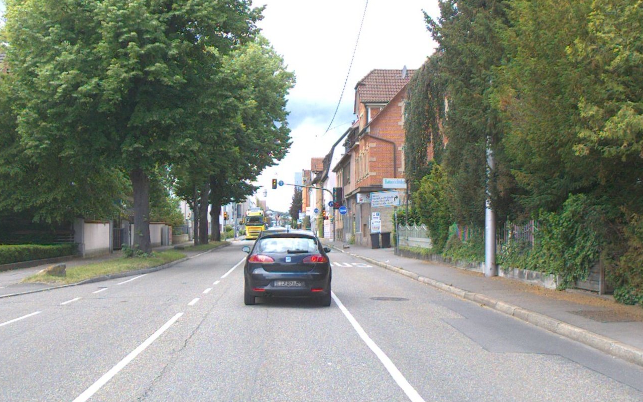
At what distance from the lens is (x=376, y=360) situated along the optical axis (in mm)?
9534

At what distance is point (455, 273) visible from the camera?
81.7 ft

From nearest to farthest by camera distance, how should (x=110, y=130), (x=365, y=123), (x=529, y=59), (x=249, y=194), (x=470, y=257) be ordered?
(x=529, y=59), (x=470, y=257), (x=110, y=130), (x=365, y=123), (x=249, y=194)

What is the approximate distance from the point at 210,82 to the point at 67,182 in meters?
8.85

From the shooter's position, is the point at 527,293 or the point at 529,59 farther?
the point at 527,293

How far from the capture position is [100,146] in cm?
3219

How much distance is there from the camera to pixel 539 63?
13394 millimetres

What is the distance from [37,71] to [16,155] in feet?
20.9

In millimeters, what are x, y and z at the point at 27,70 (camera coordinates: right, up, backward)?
(-11250, 4770, -30680)

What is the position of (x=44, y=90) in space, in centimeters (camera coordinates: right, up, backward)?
(-1027, 391, -2973)

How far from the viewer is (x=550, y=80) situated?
12.2 m

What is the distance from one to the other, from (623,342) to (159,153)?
26.6m

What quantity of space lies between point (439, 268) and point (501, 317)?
1377 centimetres

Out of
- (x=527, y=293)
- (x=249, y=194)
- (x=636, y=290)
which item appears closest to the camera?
(x=636, y=290)

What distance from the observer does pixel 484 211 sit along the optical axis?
23.8 metres

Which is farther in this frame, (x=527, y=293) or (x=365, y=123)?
(x=365, y=123)

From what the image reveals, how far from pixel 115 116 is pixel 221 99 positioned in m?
4.63

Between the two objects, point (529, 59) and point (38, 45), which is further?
point (38, 45)

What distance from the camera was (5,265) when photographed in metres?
28.9

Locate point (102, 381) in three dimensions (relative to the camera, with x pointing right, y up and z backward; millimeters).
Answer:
(-2269, -1779, -8242)

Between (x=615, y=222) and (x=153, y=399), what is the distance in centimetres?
1156

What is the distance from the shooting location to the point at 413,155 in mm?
45092

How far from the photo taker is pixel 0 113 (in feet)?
118
